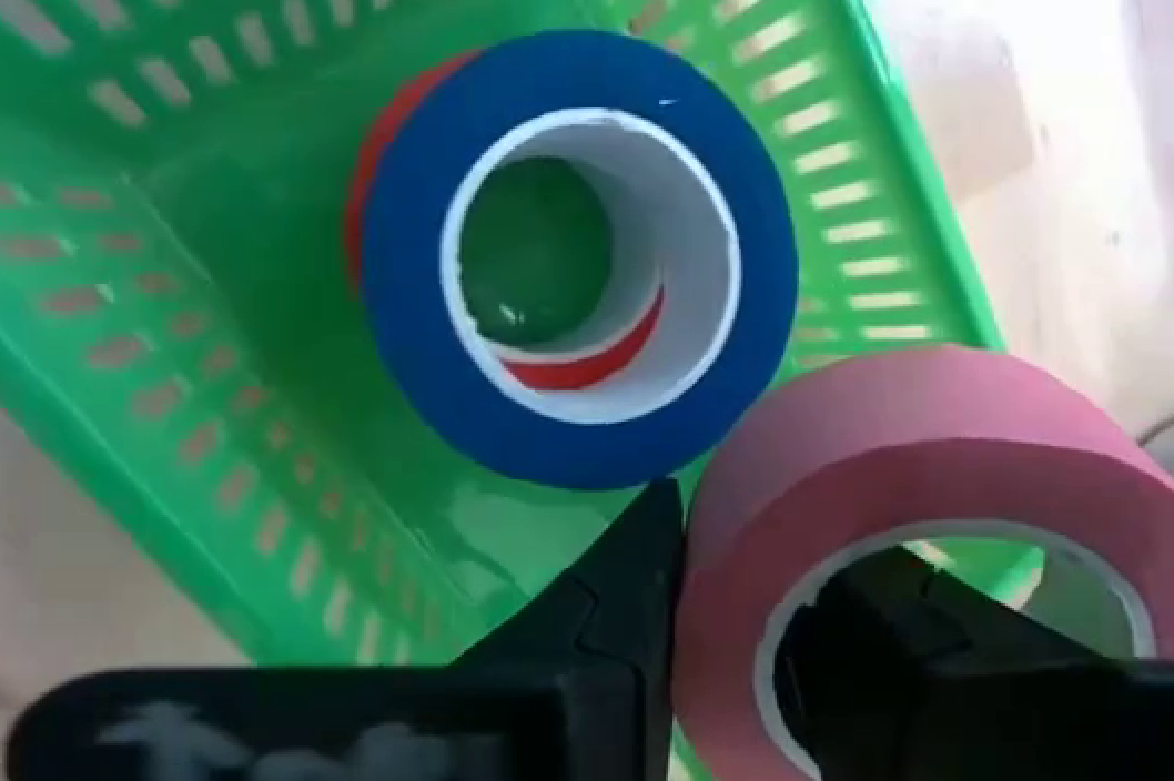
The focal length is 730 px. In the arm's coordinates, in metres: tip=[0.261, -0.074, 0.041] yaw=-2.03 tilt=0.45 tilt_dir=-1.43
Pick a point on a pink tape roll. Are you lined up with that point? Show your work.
Pink tape roll: at (930, 435)
Where the gripper would land: (627, 452)
Error right in the image ≈ 0.001 m
Error up in the image ≈ 0.019 m
Image right, in the arm's axes = (cos(yaw), sin(yaw)) = (cos(-2.03), sin(-2.03)) = (-0.443, -0.896)
Image up, in the arm's axes = (-sin(yaw), cos(yaw)) = (0.896, -0.443)
Move = error right × image right + error up × image up = 0.001 × (-0.443, -0.896) + 0.019 × (0.896, -0.443) = (0.017, -0.009) m
New position = tip + move = (0.261, -0.074) + (0.017, -0.009) = (0.278, -0.083) m
Distance to move = √(0.017² + (-0.009)²) = 0.019 m
Lined up (within 0.02 m)? 0.019 < 0.02, so yes
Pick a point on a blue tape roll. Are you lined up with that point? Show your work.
Blue tape roll: at (540, 435)
Where the gripper would land: (627, 452)
Error right in the image ≈ -0.028 m
Error up in the image ≈ 0.012 m
Image right, in the arm's axes = (cos(yaw), sin(yaw)) = (cos(-2.03), sin(-2.03)) = (-0.443, -0.896)
Image up, in the arm's axes = (-sin(yaw), cos(yaw)) = (0.896, -0.443)
Move = error right × image right + error up × image up = -0.028 × (-0.443, -0.896) + 0.012 × (0.896, -0.443) = (0.023, 0.020) m
New position = tip + move = (0.261, -0.074) + (0.023, 0.020) = (0.284, -0.054) m
Distance to move = √(0.023² + 0.020²) = 0.030 m
Lined up (within 0.02 m)? 0.030 ≥ 0.02, so no
